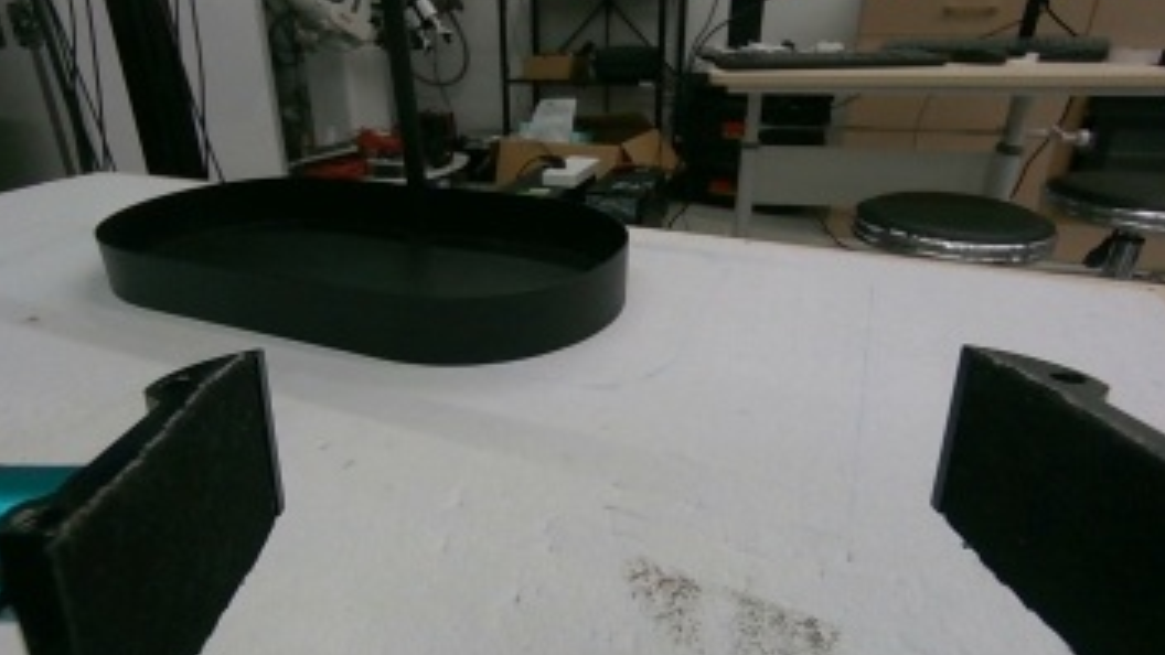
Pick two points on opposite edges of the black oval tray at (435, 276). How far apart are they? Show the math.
Actual span ≈ 25.6 cm
Opposite edges: (99, 250), (624, 290)
Span in the image = √((624 − 99)² + (290 − 250)²) = 527 px
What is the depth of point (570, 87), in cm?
304.9
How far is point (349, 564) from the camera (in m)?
0.192
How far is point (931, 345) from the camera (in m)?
0.295
